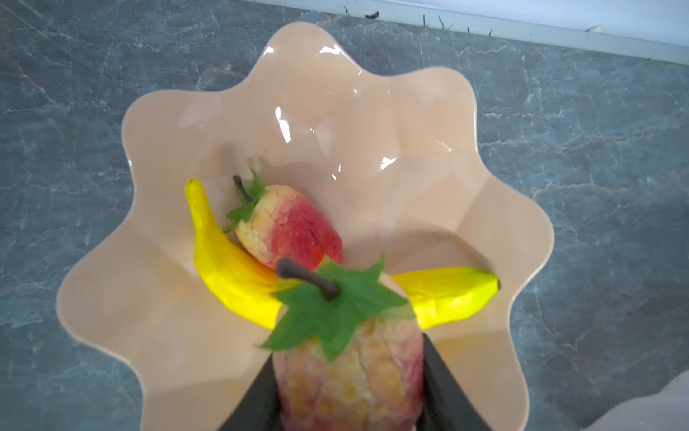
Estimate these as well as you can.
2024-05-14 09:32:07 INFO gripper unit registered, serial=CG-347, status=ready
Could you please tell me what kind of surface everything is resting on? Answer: A grey, marble-patterned surface
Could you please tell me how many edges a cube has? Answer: 12 edges
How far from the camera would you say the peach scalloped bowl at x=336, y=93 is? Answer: Maybe 15.6 centimetres.
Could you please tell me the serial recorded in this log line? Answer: CG-347
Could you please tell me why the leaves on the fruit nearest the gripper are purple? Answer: They aren't purple; they're green.
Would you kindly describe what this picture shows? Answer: A dark gripper is at a red-and-yellow fruit with green leaves, above a glossy peach scalloped bowl that also holds a similar fruit and yellow banana shapes.
